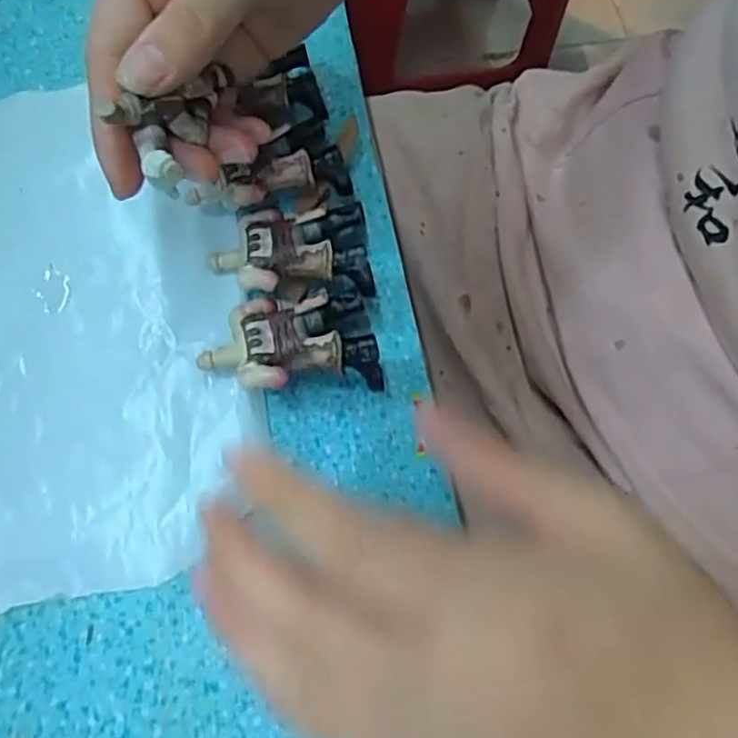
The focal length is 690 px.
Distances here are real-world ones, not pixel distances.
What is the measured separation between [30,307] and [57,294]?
0.011m

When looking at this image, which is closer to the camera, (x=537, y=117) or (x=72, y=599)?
(x=72, y=599)

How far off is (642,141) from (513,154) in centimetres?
7.8

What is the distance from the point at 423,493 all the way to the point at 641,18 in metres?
1.314

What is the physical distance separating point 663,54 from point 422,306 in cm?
20.2

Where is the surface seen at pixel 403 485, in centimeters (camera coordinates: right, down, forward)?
(1.0, 3.7, 24.4)

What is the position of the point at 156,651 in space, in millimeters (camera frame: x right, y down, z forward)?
(-65, 82, 219)

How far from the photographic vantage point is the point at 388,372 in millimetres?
253

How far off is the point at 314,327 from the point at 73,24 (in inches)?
7.17

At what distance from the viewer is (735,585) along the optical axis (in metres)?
0.347

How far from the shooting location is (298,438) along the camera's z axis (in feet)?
0.799

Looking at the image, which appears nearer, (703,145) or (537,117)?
(703,145)

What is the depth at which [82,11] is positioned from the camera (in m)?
0.275

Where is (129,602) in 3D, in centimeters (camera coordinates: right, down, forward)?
(-7.5, 7.0, 22.2)

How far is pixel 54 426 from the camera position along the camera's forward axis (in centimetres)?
23.0

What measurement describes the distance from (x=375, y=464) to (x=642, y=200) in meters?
0.211

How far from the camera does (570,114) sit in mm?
420

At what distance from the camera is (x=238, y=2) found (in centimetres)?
18.2

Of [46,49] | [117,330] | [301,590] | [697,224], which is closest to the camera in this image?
[301,590]

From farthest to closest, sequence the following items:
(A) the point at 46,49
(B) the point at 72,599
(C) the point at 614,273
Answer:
(C) the point at 614,273, (A) the point at 46,49, (B) the point at 72,599

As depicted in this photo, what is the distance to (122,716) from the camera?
0.705ft

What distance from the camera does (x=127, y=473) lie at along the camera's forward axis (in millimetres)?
230

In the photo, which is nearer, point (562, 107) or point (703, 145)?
point (703, 145)
